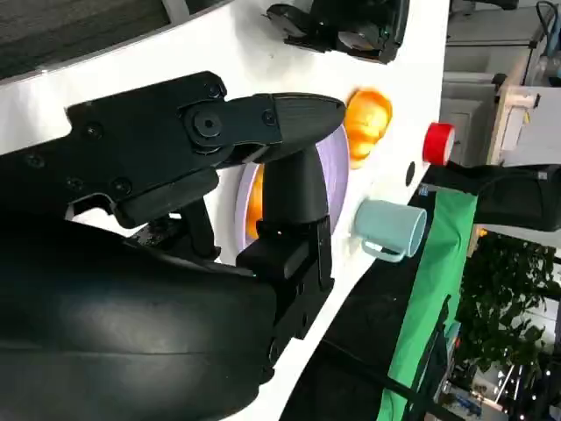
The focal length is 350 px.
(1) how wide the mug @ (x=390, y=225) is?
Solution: That'd be about 11.1 centimeters.
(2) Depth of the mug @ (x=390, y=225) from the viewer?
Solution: 53.0 centimeters.
